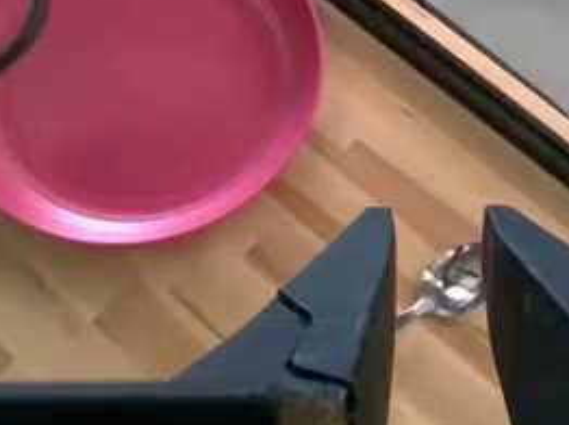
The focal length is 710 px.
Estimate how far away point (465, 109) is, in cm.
52.0
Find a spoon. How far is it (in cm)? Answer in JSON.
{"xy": [448, 295], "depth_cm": 46.1}
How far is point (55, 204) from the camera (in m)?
0.452
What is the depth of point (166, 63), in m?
0.509
